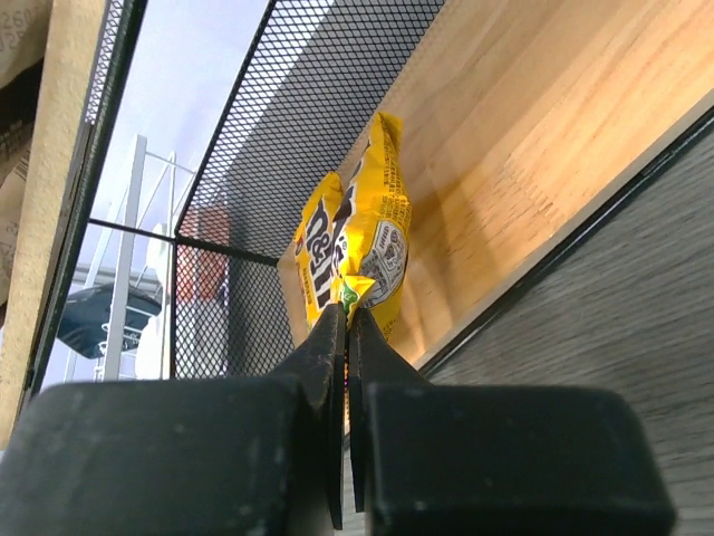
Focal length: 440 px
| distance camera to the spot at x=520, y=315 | 7.0 inches |
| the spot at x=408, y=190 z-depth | 9.0 inches |
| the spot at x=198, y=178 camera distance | 10.8 inches |
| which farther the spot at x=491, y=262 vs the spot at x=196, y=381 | The spot at x=491, y=262 |
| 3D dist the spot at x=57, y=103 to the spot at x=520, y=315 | 6.5 inches |
